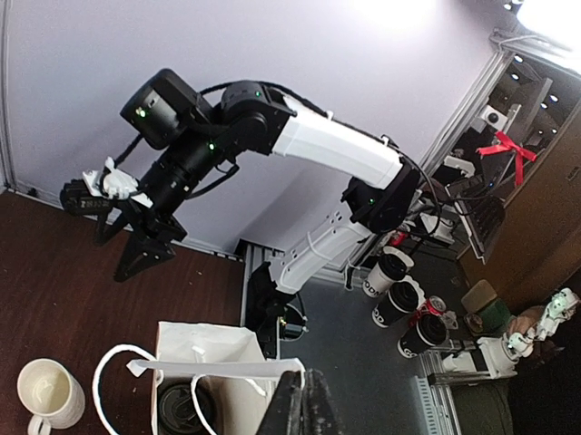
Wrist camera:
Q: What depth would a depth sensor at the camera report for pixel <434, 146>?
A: 61.6 centimeters
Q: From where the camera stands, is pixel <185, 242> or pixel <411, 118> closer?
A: Pixel <411, 118>
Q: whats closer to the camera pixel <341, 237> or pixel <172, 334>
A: Pixel <172, 334>
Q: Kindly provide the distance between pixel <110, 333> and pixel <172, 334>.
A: 28.8 centimeters
